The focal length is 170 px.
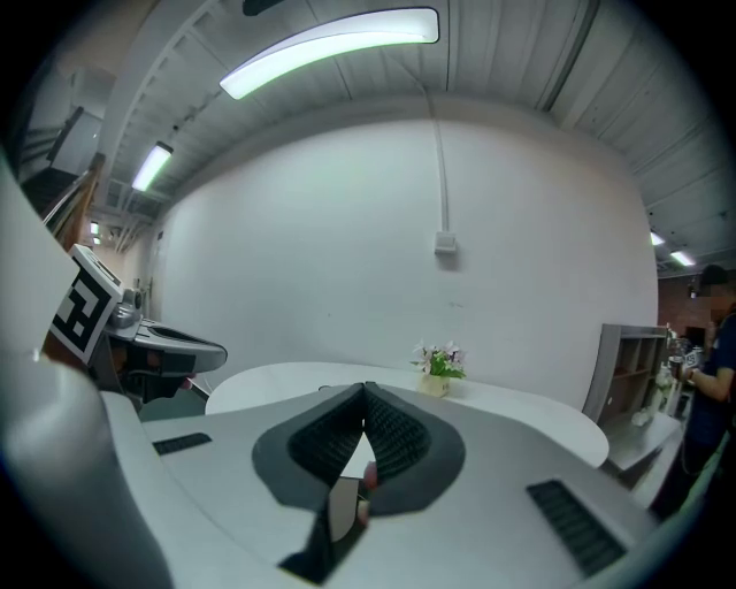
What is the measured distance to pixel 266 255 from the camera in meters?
0.94

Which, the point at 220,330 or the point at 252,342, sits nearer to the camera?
the point at 252,342

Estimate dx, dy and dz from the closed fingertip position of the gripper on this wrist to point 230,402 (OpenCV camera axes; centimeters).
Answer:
(-37.2, 24.3, 25.7)

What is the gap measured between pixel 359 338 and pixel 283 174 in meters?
1.13

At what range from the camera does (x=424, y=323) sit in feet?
2.37

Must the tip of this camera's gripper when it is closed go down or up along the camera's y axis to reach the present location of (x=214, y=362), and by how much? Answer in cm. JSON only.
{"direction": "down", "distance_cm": 1.9}

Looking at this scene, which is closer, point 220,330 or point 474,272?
point 474,272

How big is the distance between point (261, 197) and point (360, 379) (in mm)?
1250

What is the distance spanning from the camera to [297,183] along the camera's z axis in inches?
35.86

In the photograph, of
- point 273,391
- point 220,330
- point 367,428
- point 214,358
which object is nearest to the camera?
point 367,428

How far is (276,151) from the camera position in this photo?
978 millimetres

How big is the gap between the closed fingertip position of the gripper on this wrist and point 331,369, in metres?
0.65

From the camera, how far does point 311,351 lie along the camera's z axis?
84.3 cm

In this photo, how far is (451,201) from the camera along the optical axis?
70.9 centimetres

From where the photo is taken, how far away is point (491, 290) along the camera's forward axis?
0.66 m

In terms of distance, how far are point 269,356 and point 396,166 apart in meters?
1.26

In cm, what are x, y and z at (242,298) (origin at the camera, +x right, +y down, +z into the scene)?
(-79.9, 1.9, 97.5)

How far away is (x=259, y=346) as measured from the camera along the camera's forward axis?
3.046 ft

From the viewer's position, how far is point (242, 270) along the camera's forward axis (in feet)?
3.23

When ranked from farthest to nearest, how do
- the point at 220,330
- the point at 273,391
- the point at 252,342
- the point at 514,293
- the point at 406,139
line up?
the point at 220,330
the point at 252,342
the point at 406,139
the point at 514,293
the point at 273,391

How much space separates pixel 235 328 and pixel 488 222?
1.57 metres

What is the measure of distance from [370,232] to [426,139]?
645 mm

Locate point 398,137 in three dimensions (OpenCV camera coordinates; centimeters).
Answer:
(17.9, -89.9, 77.9)

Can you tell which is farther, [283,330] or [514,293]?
[283,330]

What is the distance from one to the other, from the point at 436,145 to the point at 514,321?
969 mm

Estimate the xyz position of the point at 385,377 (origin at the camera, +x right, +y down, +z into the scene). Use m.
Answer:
(0.074, 0.324, 0.644)

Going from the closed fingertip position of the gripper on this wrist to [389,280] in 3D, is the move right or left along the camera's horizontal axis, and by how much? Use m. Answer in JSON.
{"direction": "right", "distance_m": 0.106}
